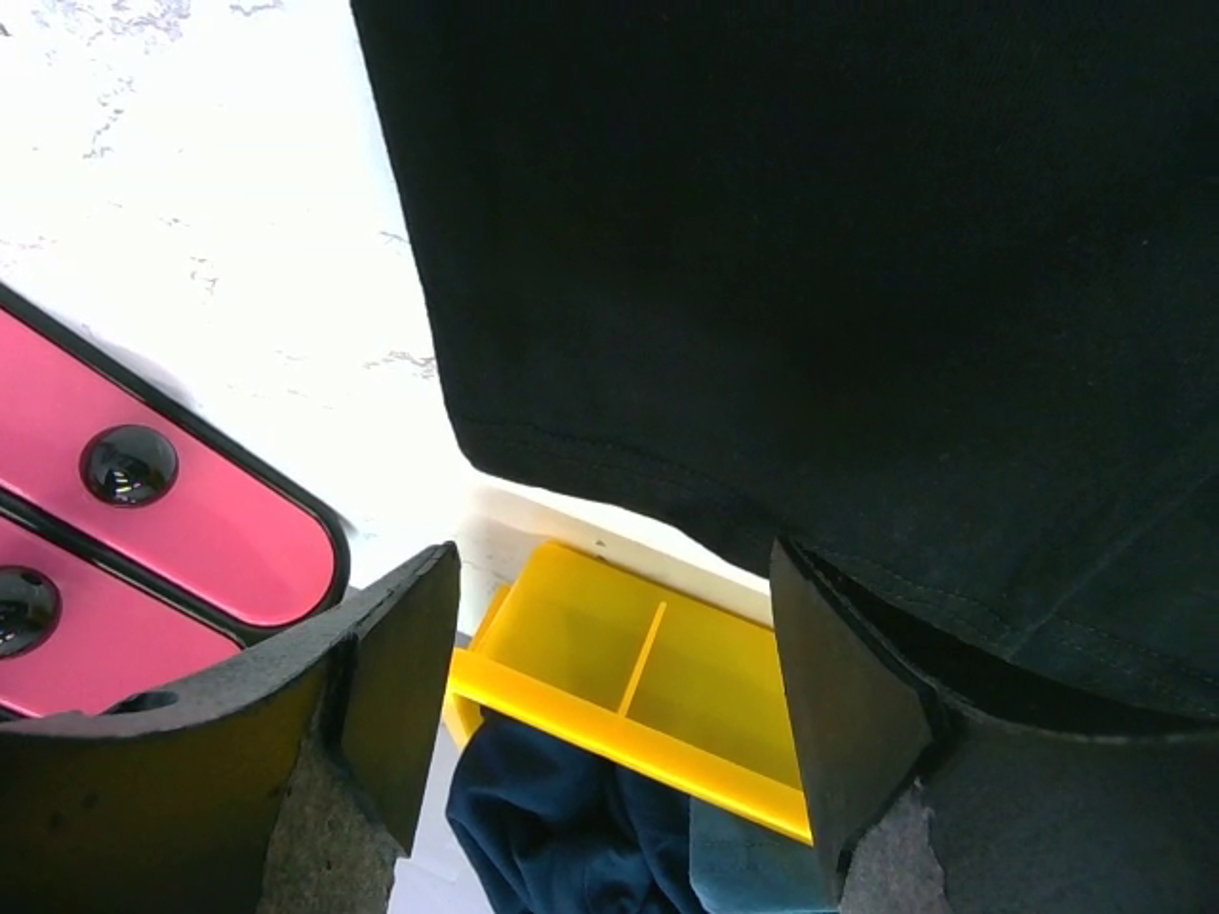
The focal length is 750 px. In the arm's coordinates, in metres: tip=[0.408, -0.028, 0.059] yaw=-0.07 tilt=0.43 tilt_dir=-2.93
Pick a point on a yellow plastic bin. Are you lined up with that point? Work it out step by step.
Yellow plastic bin: at (640, 675)
Going straight down, the gripper lands at: (683, 407)
Gap right in the image ≈ 0.005 m, ignoring height (the point only appears left of the landing spot because of the viewpoint)
Gap up in the image ≈ -0.100 m
Image right, in the arm's axes = (cos(yaw), sin(yaw)) = (cos(-0.07), sin(-0.07)) = (0.998, -0.070)
Image up, in the arm's axes = (-sin(yaw), cos(yaw)) = (0.070, 0.998)
Move = gap right * image right + gap up * image up = 0.005 * (0.998, -0.070) + (-0.100) * (0.070, 0.998) = (-0.002, -0.100) m
Target = tip + move = (0.408, -0.028) + (-0.002, -0.100) = (0.406, -0.128) m
Distance to move = sqrt((-0.002)^2 + (-0.100)^2) = 0.100 m
Lined up (within 0.02 m)? 0.100 >= 0.02, so no
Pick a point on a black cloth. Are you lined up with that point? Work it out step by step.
Black cloth: at (564, 833)
Going straight down, the gripper lands at: (683, 407)
Gap right in the image ≈ -0.001 m
Gap up in the image ≈ -0.139 m
Image right, in the arm's axes = (cos(yaw), sin(yaw)) = (cos(-0.07), sin(-0.07)) = (0.998, -0.070)
Image up, in the arm's axes = (-sin(yaw), cos(yaw)) = (0.070, 0.998)
Move = gap right * image right + gap up * image up = -0.001 * (0.998, -0.070) + (-0.139) * (0.070, 0.998) = (-0.011, -0.139) m
Target = tip + move = (0.408, -0.028) + (-0.011, -0.139) = (0.397, -0.167) m
Distance to move = sqrt((-0.011)^2 + (-0.139)^2) = 0.139 m
Lined up (within 0.02 m)? 0.139 >= 0.02, so no
